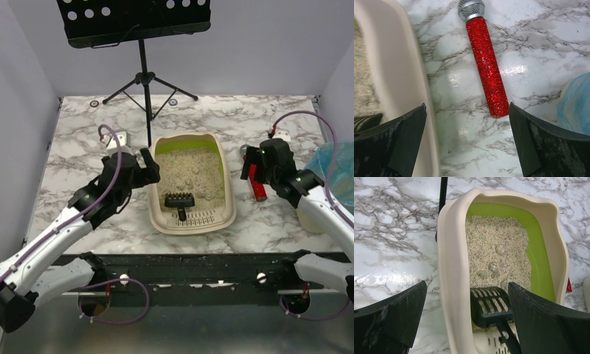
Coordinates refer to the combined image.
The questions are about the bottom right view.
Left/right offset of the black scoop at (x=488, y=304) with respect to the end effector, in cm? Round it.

4 cm right

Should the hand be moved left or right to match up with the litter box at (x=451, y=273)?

left

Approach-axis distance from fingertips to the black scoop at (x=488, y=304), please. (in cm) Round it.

5 cm

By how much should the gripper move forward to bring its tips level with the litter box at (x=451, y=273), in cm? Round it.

7 cm

